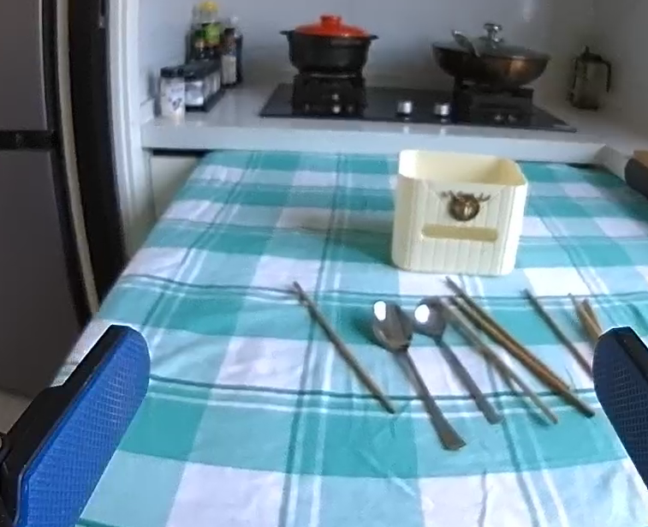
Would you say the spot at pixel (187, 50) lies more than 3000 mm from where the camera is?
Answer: No.
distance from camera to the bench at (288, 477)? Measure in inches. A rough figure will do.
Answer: Roughly 15 in.
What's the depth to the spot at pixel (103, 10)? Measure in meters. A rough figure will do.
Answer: Roughly 0.88 m.
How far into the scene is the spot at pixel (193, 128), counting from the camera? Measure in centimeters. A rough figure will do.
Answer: Roughly 107 cm.
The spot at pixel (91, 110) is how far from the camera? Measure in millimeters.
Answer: Roughly 978 mm.
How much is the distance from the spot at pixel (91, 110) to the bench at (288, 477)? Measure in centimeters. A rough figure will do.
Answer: Roughly 88 cm.
